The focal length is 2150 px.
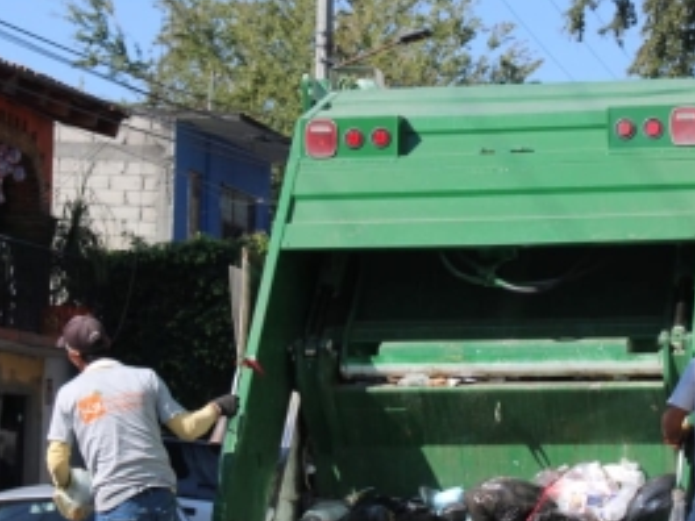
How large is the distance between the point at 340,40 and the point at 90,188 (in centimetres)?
1906

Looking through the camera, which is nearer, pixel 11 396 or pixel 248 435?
pixel 248 435

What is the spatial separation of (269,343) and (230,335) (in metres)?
19.4

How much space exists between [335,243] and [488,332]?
88cm

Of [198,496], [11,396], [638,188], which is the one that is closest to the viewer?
[638,188]

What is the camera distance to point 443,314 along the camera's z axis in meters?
9.48

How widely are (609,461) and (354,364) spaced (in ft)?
3.89

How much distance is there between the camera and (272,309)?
906 centimetres

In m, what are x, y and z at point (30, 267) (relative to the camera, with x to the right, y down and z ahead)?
(-3.69, 0.08, 25.09)

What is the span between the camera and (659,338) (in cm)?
904

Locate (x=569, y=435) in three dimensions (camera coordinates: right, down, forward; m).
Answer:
(0.97, 0.76, 9.30)

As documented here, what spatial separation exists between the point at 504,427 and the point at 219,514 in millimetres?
1567

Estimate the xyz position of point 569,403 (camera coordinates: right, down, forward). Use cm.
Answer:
(96, 62, 923)

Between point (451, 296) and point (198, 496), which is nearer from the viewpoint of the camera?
point (451, 296)

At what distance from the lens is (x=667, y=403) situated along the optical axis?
28.0ft

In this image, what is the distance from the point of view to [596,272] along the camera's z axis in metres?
9.33

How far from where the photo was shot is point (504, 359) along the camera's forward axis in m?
9.25

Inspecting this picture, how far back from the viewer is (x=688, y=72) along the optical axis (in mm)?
32409

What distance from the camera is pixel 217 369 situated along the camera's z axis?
2861cm

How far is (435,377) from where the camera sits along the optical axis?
928 centimetres

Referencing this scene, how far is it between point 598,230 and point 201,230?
995 inches

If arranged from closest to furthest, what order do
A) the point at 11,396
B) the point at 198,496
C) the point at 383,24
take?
1. the point at 198,496
2. the point at 11,396
3. the point at 383,24

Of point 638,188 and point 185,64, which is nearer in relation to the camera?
point 638,188
